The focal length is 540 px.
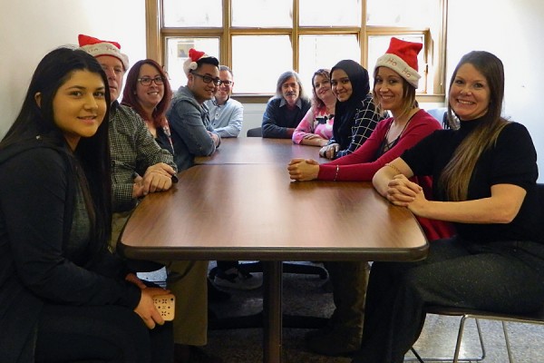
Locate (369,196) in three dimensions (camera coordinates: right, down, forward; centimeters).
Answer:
(31, 5, 170)

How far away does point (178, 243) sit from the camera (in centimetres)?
117

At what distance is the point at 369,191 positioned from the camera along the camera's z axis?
179 cm

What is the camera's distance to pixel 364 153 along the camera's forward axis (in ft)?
7.57

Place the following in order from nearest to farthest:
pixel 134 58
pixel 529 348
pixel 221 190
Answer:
pixel 221 190 → pixel 529 348 → pixel 134 58

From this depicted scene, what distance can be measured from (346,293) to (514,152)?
0.86 m

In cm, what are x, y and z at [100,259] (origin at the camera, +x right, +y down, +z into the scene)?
(-48, 21, 148)

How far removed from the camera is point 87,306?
1.25m

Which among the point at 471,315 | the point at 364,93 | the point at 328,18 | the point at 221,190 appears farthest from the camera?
the point at 328,18

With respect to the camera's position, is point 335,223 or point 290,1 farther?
point 290,1

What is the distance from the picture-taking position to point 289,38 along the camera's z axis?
5668mm

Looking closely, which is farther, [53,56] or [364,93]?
[364,93]

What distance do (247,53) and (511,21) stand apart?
2.62 m

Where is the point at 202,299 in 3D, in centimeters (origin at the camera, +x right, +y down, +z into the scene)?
(-24, 41, 187)

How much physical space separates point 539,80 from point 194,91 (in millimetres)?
2434

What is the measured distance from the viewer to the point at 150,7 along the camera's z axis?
18.0 ft

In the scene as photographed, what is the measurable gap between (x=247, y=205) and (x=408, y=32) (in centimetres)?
468

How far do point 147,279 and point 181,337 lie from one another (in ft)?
4.10

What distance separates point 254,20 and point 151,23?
1060 mm

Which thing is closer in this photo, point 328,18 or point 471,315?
point 471,315

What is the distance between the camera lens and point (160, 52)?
18.4ft

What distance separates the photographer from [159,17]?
5562 millimetres

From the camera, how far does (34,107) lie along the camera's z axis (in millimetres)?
1306
